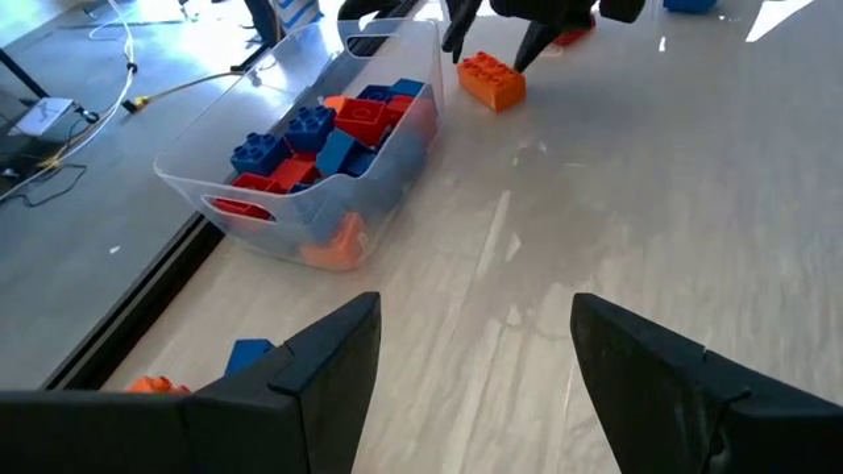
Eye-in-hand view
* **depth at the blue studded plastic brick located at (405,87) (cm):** 35
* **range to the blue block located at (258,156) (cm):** 31
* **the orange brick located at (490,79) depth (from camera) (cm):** 36
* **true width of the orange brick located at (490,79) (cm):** 4
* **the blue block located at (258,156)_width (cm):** 4
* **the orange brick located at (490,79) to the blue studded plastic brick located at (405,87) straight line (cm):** 7
